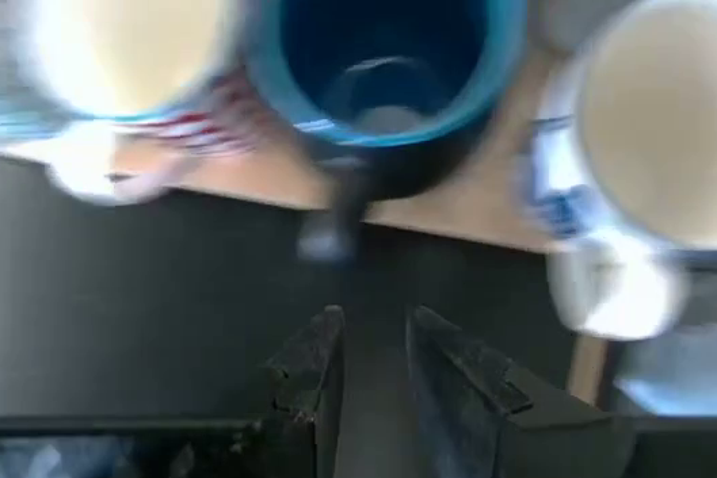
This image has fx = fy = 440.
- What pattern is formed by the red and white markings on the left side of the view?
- Stripes
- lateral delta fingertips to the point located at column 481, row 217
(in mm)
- right by 68 millimeters
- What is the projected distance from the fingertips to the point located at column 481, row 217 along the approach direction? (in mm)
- 133 millimeters
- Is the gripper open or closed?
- Open
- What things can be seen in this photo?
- Three mugs, a dark surface and gripper jaws
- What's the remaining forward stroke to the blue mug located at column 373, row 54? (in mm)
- 155 millimeters
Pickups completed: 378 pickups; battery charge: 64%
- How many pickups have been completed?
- 378 pickups
